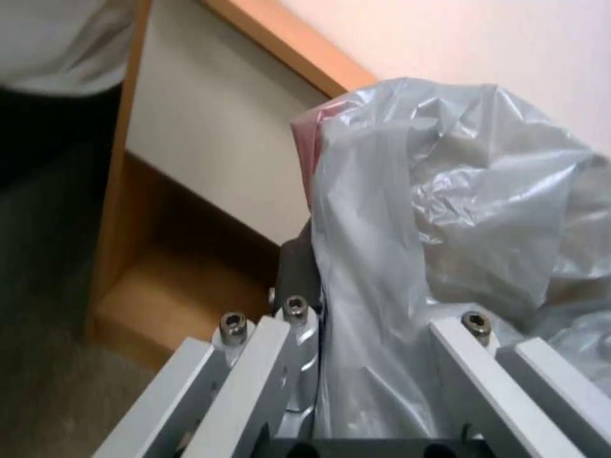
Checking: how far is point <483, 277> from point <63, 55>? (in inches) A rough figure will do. approximately 15 inches
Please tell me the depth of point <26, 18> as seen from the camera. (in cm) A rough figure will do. approximately 25 centimetres
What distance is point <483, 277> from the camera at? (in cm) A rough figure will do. approximately 12 centimetres
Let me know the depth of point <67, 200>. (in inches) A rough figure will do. approximately 21 inches
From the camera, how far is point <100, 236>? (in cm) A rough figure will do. approximately 40 centimetres
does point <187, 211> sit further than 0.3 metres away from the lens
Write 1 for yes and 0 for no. 1
